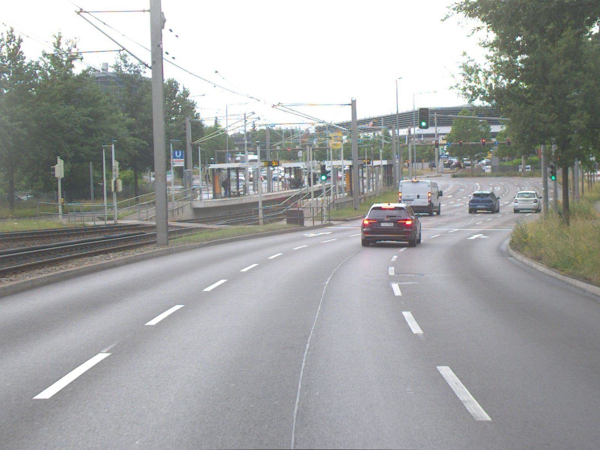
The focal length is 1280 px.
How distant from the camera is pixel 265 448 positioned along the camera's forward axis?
8009 mm

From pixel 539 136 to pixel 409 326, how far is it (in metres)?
21.3

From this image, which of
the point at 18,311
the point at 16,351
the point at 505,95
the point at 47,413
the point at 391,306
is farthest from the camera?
the point at 505,95

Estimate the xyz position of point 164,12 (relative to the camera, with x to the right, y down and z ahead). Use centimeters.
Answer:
(-407, -633, 3858)

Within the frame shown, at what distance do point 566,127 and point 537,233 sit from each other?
3196 mm

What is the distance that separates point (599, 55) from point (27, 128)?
49.5 metres

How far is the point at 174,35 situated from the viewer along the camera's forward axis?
39012 millimetres

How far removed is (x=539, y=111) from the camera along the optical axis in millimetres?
35903

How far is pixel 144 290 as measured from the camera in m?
21.7

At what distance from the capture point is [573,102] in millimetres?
35538

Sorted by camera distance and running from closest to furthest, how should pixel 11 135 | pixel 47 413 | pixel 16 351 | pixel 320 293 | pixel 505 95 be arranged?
1. pixel 47 413
2. pixel 16 351
3. pixel 320 293
4. pixel 505 95
5. pixel 11 135

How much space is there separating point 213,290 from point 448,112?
142 ft

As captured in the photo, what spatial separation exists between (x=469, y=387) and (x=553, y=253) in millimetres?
21764

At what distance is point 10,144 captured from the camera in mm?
77800

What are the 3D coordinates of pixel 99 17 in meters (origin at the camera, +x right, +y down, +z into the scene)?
(-6.05, -6.23, 38.76)

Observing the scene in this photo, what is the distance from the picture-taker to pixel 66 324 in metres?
15.8

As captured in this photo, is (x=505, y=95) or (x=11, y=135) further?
(x=11, y=135)

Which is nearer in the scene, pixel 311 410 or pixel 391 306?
pixel 311 410

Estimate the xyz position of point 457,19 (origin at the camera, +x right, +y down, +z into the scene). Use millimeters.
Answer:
(2632, -3410, 21448)

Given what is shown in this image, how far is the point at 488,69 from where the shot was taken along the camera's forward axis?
37347 millimetres

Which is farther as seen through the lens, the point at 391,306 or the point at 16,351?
the point at 391,306

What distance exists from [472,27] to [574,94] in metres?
14.8

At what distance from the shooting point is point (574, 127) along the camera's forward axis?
35.3 meters
